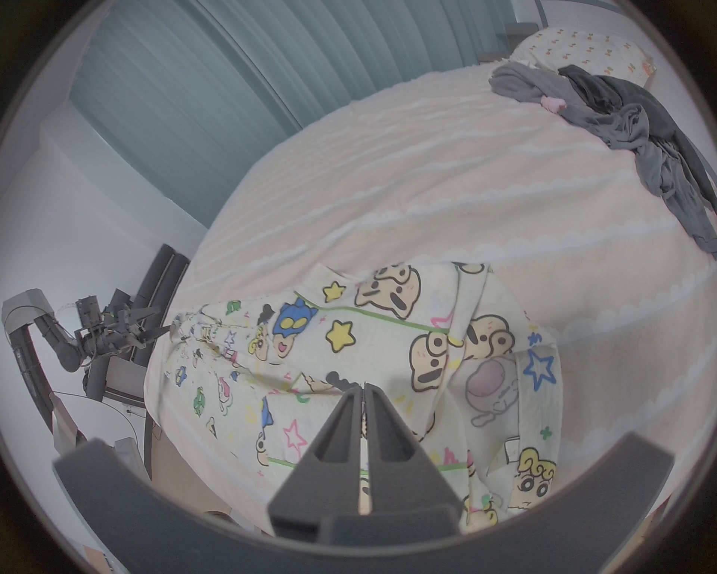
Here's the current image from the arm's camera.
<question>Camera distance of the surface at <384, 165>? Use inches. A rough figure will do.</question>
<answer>About 11 in.</answer>
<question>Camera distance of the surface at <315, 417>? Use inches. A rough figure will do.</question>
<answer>About 5 in.</answer>
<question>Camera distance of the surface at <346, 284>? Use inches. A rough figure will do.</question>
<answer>About 7 in.</answer>
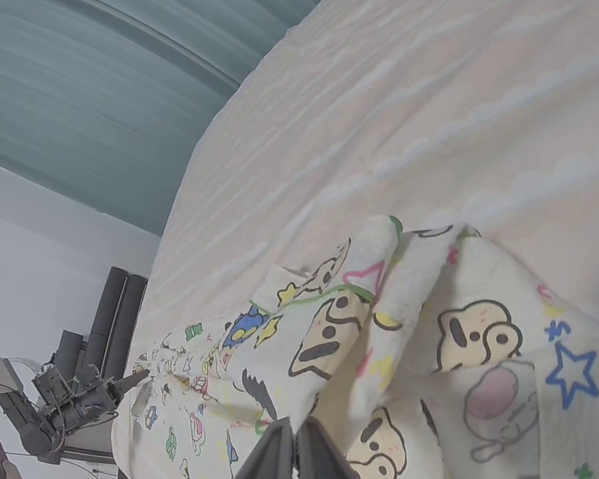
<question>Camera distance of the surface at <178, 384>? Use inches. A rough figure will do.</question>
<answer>About 11 in.</answer>
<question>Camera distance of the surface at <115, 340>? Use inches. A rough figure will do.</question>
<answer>About 68 in.</answer>
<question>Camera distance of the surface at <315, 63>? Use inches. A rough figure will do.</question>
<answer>About 19 in.</answer>
